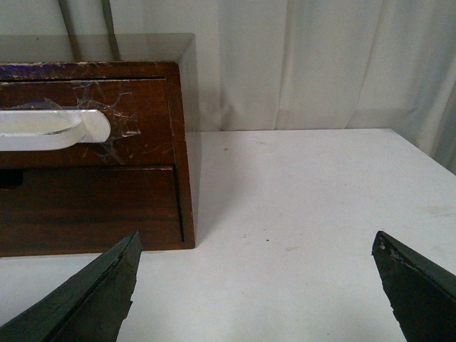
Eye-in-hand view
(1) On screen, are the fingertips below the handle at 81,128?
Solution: Yes
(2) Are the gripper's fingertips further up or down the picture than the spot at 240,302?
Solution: Up
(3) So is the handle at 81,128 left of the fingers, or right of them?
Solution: Left
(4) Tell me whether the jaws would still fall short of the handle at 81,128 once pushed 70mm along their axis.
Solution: Yes
